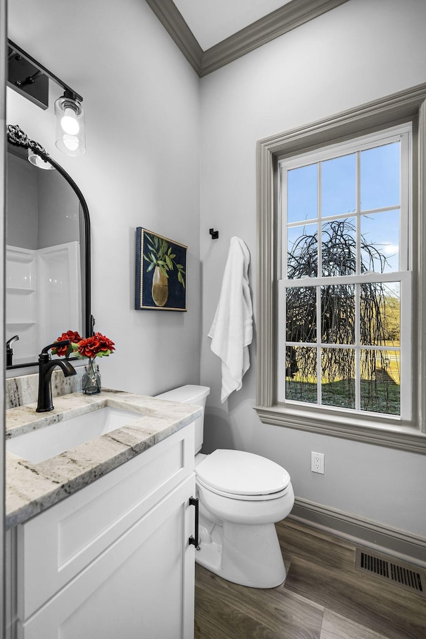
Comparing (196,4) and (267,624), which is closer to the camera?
(267,624)

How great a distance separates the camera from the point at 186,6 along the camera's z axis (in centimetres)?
176

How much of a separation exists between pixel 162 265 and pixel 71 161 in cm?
67

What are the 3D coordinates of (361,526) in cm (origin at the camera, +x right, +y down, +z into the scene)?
(77, 107, 157)

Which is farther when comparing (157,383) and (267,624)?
(157,383)

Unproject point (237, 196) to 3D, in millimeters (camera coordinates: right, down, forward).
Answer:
(158, -796, 1972)

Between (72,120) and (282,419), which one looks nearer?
(72,120)

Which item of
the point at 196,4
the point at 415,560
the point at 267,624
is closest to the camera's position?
the point at 267,624

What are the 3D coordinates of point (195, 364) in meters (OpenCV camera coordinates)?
(-0.12, 0.31, 2.08)

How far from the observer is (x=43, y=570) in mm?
534

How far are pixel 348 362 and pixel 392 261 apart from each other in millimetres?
594

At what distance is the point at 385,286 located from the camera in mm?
1640

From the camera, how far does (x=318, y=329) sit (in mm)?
1794

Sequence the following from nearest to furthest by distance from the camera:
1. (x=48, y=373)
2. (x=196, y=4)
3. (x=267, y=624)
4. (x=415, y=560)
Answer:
(x=48, y=373), (x=267, y=624), (x=415, y=560), (x=196, y=4)

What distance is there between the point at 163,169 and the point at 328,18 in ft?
4.00

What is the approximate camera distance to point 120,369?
1474 millimetres

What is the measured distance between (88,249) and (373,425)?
5.32 feet

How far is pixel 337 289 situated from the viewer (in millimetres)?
1761

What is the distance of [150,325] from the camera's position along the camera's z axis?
5.48ft

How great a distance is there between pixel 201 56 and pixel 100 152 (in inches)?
52.1

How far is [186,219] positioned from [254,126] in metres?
0.71

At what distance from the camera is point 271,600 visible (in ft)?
4.08

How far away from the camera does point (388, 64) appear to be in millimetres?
1520
